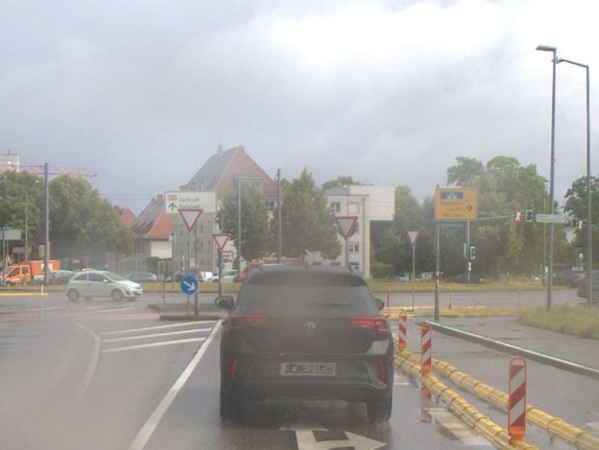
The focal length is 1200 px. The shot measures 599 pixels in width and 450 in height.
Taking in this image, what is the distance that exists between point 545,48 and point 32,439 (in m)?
29.7

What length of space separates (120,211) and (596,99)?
81.8 ft

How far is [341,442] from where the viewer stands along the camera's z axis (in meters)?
11.4

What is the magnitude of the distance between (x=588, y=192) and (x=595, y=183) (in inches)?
8.5

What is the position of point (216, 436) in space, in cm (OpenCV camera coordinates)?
(-79, 193, 1149)

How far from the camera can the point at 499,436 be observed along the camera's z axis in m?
10.8

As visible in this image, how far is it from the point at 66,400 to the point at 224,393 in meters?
3.63

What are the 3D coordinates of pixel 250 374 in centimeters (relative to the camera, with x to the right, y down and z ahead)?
(-47, 137, 1153)

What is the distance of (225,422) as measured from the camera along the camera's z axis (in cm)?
1154

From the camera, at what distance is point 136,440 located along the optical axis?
10.7 metres

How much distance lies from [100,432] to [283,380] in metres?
1.76

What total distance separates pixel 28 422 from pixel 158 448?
5.32 ft

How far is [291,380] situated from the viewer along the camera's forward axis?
444 inches

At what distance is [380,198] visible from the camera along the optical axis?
42.9 meters

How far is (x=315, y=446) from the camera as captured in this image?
34.2 ft

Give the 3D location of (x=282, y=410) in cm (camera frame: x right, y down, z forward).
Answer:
(-16, 170, 1150)

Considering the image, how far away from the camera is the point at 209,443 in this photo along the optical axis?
37.5ft

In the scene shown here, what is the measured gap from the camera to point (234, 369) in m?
11.4
